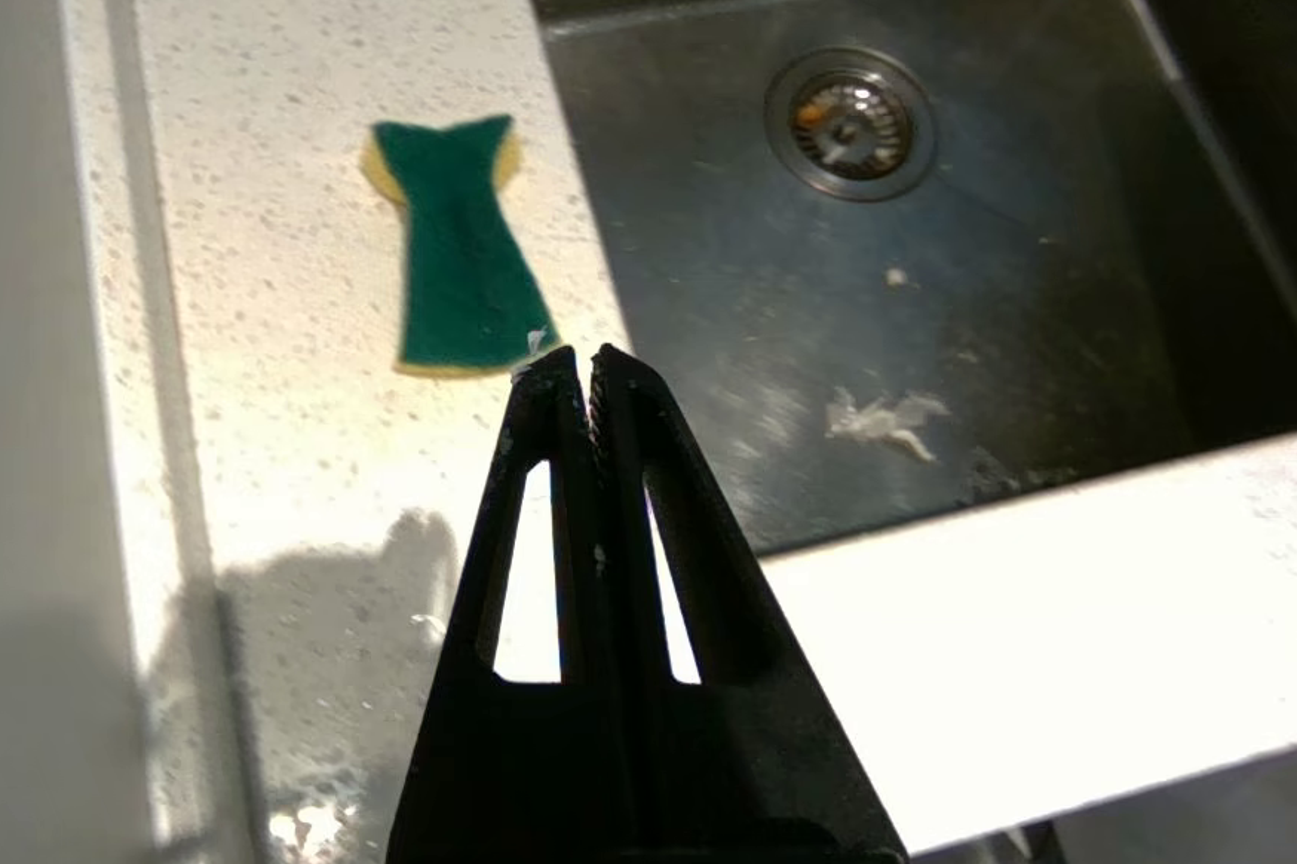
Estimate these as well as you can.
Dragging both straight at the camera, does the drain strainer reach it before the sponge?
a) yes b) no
b) no
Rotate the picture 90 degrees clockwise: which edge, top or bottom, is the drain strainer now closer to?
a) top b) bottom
b) bottom
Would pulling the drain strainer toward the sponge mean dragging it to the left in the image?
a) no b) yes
b) yes
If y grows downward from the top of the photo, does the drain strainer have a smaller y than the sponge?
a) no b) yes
b) yes
